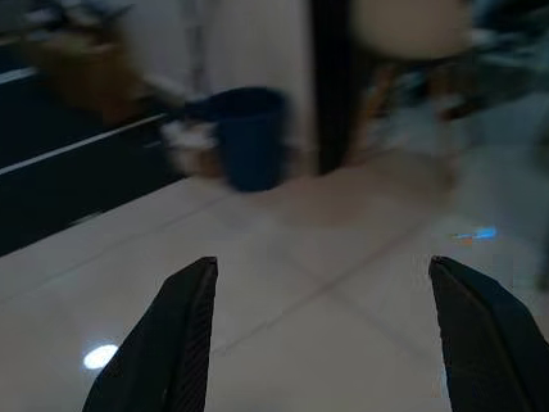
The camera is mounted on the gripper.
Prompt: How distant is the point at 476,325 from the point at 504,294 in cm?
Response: 1.1 centimeters

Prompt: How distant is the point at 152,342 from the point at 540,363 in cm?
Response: 5.7 centimeters

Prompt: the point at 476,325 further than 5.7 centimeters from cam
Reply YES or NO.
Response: YES

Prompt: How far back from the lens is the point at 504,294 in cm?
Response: 9.3 centimeters

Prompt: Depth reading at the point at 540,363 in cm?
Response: 7.6 centimeters

